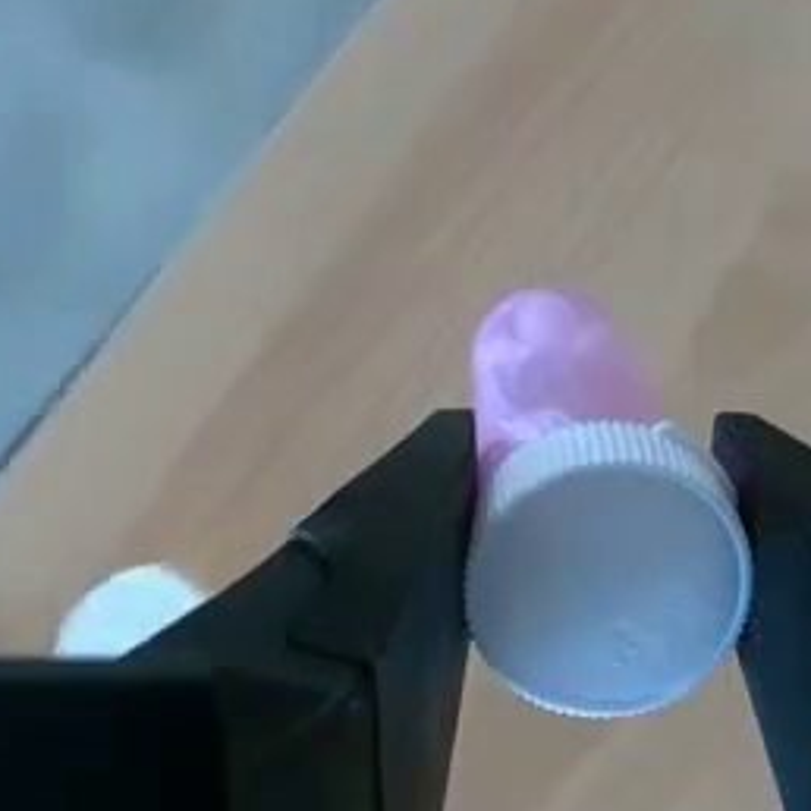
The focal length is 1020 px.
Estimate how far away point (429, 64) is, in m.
0.268
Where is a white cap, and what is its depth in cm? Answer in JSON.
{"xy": [608, 579], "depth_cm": 8.8}
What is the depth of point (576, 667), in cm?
9.0
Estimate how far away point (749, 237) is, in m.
0.252
